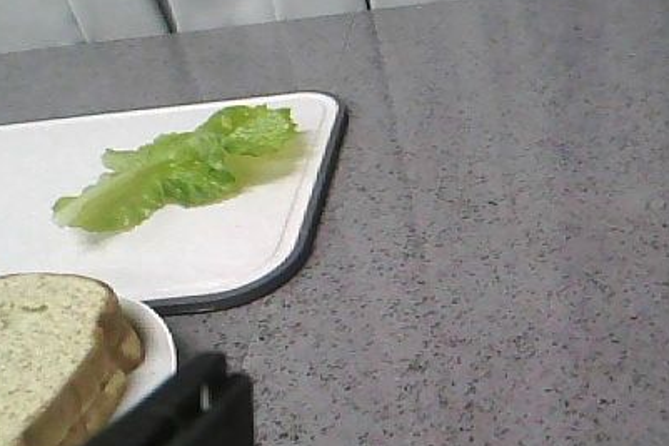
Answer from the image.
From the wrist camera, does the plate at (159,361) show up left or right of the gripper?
Left.
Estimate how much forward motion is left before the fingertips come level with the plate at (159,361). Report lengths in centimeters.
Approx. 22.6 cm.
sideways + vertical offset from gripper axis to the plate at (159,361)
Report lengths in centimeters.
14.1 cm left / 14.0 cm down.
